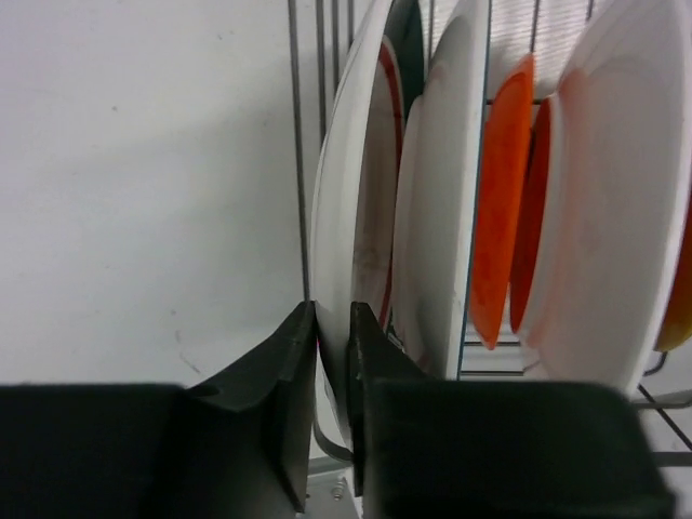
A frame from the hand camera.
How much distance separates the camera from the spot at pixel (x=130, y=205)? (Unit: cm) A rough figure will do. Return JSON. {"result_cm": 30}
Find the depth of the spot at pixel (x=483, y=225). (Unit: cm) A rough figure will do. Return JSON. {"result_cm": 18}
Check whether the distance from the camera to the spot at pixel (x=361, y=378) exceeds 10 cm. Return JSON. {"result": false}
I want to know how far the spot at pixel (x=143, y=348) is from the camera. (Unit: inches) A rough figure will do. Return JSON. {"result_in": 14}
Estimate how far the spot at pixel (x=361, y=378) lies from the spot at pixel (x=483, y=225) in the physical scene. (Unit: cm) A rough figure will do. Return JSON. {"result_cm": 12}
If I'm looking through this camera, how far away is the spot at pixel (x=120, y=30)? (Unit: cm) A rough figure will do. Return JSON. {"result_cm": 26}
